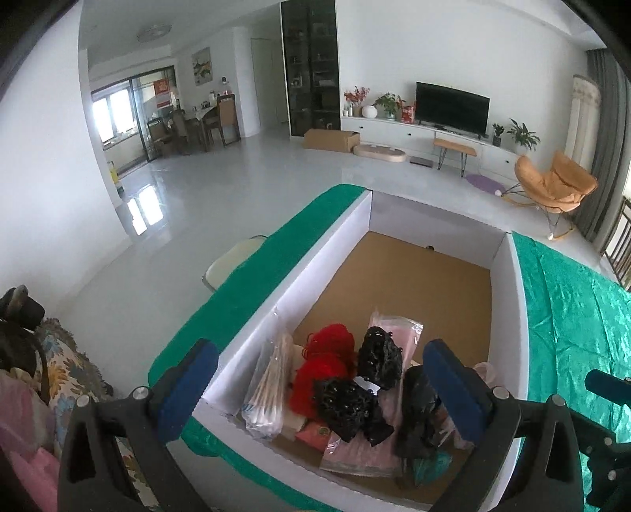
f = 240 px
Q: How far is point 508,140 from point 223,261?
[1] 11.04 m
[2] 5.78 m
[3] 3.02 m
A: 3
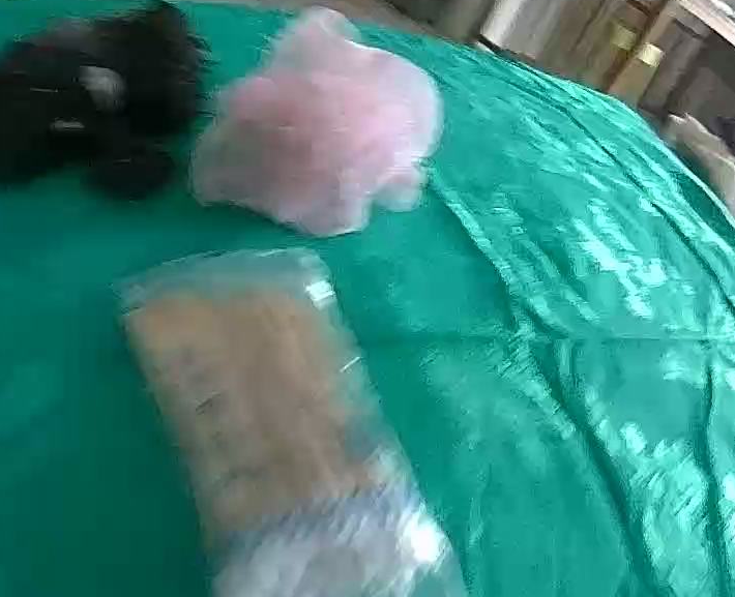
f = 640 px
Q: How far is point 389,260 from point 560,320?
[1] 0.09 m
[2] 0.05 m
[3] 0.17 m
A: 1
